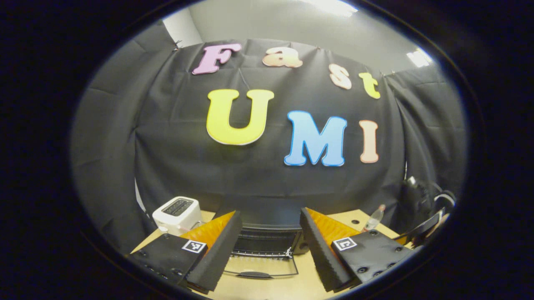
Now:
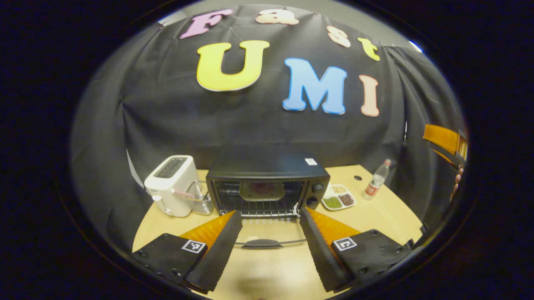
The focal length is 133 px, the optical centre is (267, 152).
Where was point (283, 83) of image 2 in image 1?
[286, 138]
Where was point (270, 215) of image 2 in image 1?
[264, 255]
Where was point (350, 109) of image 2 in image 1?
[349, 159]
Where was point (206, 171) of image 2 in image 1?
[211, 213]
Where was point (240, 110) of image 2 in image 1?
[245, 163]
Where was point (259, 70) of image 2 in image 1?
[263, 126]
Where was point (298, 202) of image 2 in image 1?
[291, 246]
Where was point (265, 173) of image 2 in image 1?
[261, 226]
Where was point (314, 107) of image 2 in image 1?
[314, 162]
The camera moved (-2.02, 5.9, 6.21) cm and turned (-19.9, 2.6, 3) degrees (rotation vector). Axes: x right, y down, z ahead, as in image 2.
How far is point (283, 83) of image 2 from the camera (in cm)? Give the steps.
Same point in image 1: (286, 138)
Lens distortion: too large to triangulate
Estimated depth ≈ 53.5 cm
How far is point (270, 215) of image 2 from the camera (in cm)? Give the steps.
Same point in image 1: (264, 255)
Lens distortion: too large to triangulate
Estimated depth ≈ 39.9 cm
